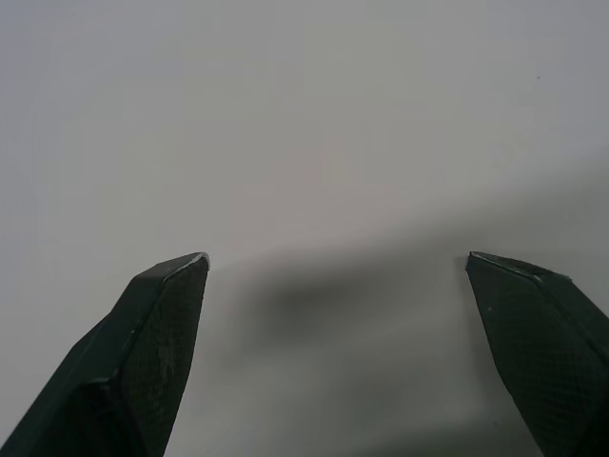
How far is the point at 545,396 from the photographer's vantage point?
0.225 ft

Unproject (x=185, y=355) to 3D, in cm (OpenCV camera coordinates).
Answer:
(-2.5, 2.8, 8.1)

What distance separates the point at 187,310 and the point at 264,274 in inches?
1.39

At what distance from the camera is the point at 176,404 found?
0.075 m

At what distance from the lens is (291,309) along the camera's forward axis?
11.0cm

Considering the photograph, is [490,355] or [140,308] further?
[490,355]

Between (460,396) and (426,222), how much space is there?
46mm

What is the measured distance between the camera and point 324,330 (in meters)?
0.105

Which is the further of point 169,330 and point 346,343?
point 346,343

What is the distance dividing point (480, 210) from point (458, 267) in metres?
0.018

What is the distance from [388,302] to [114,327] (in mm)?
69

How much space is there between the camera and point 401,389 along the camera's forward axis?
9.3cm

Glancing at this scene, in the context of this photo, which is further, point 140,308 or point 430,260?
point 430,260

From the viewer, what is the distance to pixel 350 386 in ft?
0.314

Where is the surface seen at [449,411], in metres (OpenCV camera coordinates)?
(0.035, 0.044, 0.088)

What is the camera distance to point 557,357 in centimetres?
6.5

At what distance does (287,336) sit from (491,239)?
0.206 ft

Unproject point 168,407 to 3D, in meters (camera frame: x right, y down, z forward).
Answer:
(-0.026, 0.034, 0.071)

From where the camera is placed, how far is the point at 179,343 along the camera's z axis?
0.078m

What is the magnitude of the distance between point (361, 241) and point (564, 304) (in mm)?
56

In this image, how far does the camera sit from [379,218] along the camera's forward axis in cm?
11.3
